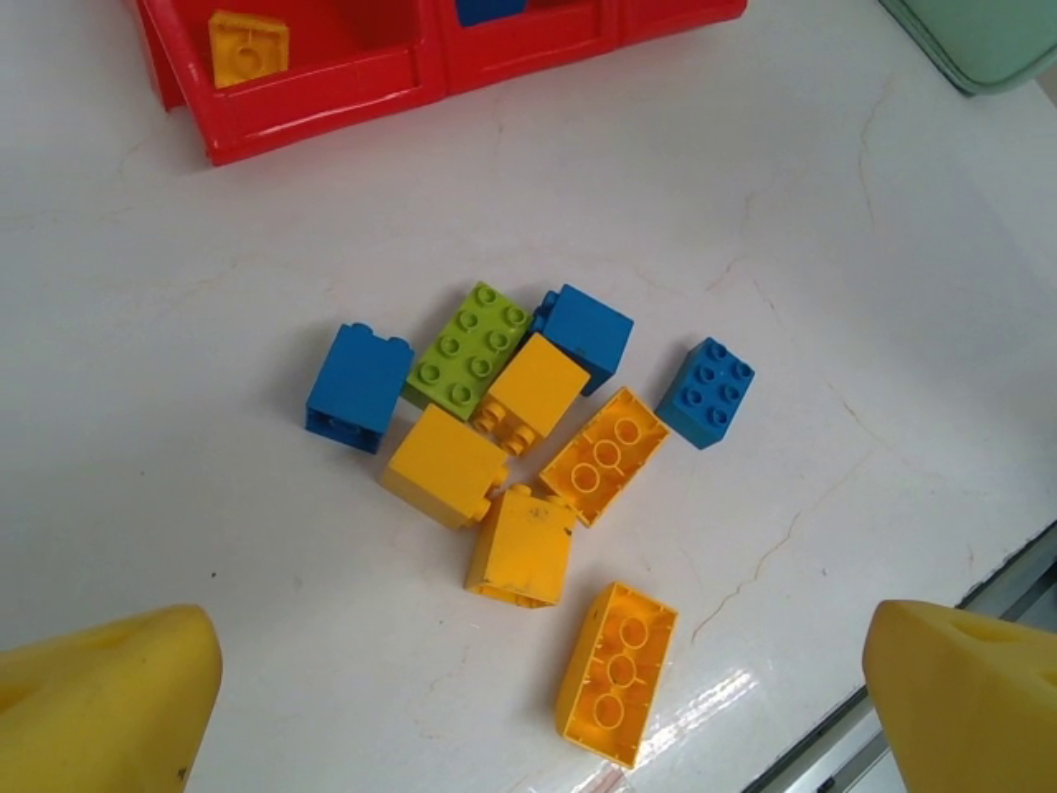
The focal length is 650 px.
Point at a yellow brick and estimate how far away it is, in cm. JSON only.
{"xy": [446, 470], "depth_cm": 25.4}
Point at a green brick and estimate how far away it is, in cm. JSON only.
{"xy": [474, 346], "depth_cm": 29.0}
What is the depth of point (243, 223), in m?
0.296
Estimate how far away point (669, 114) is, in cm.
41.4
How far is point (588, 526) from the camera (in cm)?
27.5
